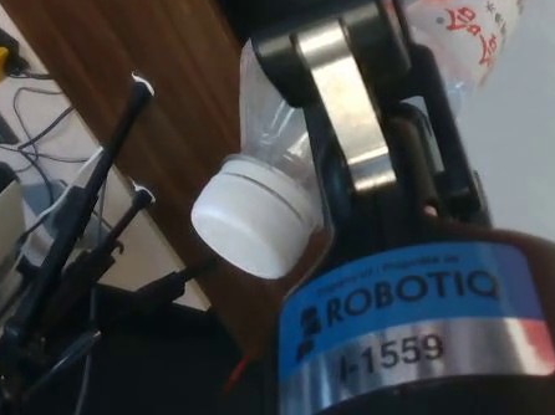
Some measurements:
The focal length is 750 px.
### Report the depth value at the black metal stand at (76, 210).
36.3 inches

